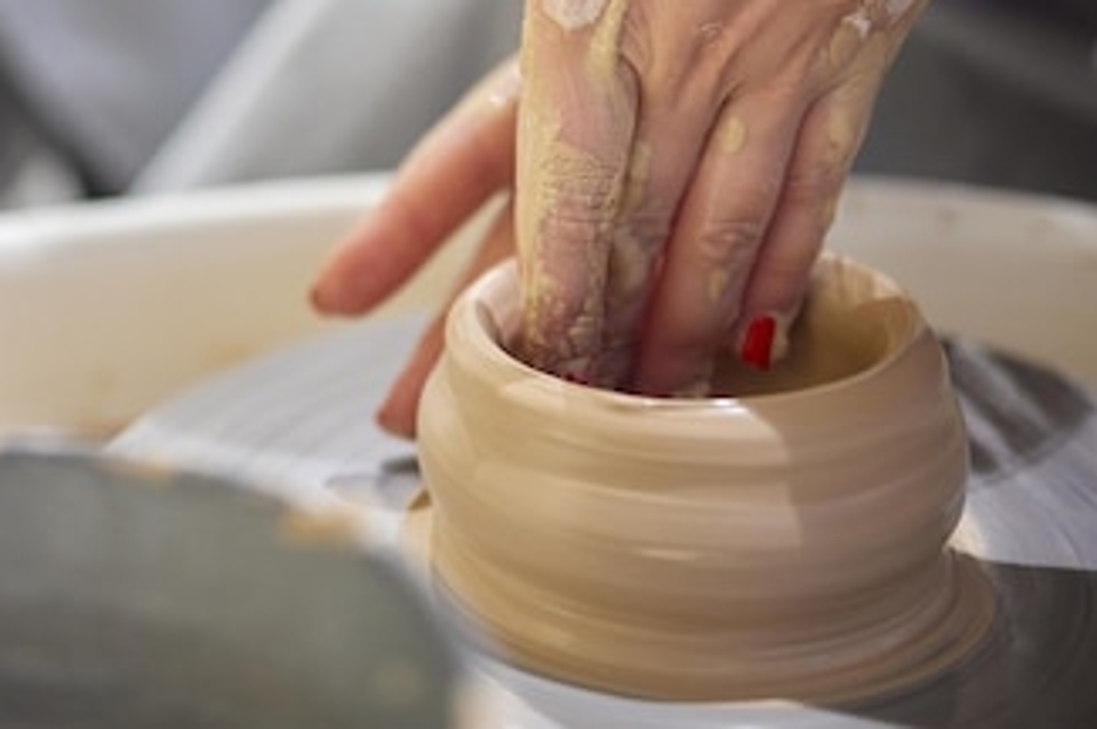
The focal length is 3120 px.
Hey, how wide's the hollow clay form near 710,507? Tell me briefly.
Around 10.0 centimetres across.
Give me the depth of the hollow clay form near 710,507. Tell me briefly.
About 59.2 centimetres.
